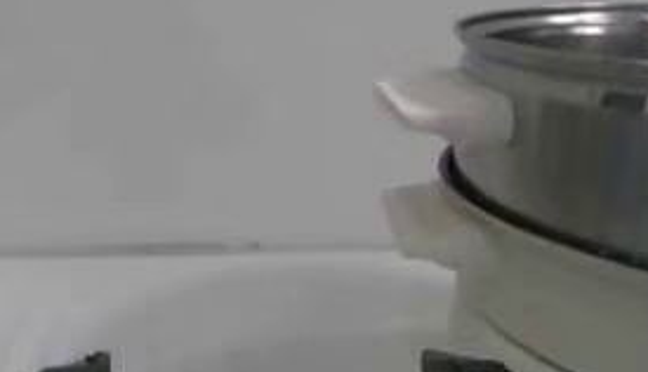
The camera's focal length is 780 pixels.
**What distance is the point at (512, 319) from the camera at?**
335 millimeters

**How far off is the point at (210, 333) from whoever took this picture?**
531 millimeters

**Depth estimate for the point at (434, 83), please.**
351 millimeters

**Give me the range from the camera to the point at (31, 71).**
602 millimeters

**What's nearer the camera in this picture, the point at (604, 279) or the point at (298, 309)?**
The point at (604, 279)

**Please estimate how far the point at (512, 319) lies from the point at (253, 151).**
355 millimeters

